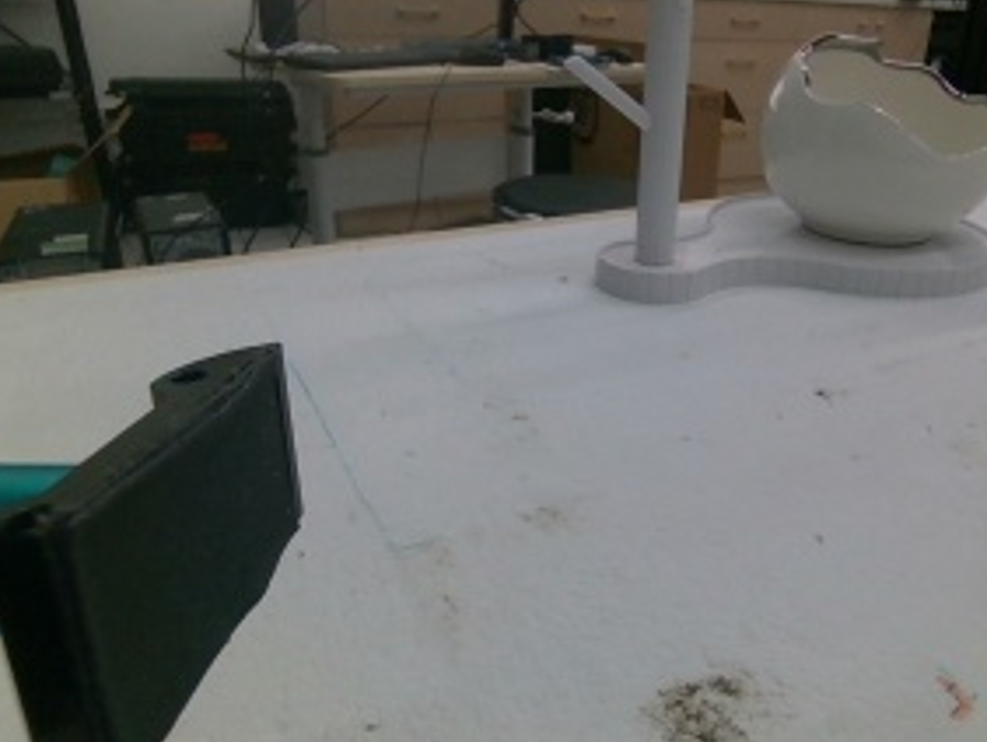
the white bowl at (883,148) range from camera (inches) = 15.1
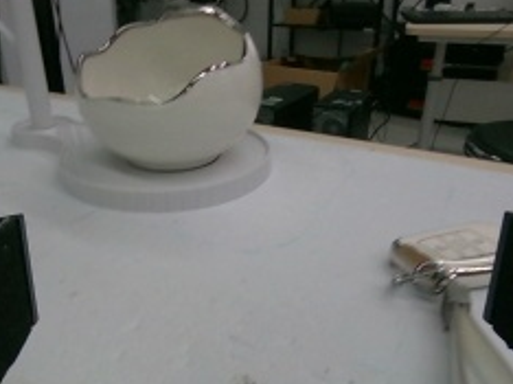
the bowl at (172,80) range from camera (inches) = 15.2
